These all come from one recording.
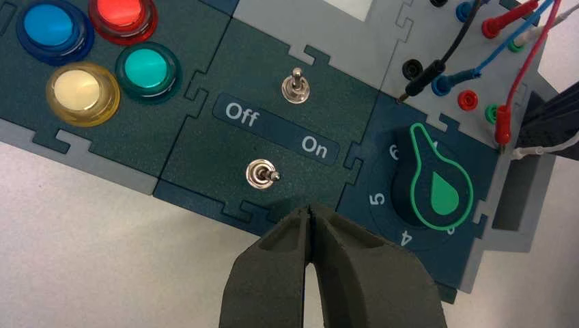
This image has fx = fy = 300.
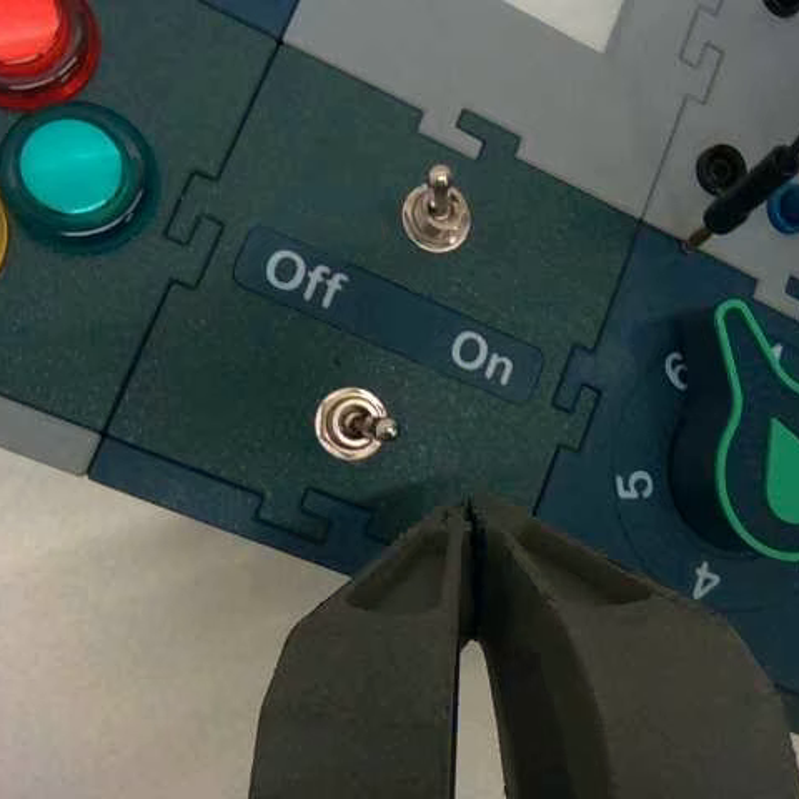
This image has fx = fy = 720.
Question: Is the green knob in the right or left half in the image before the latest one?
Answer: right

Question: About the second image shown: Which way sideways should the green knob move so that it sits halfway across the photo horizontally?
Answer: left

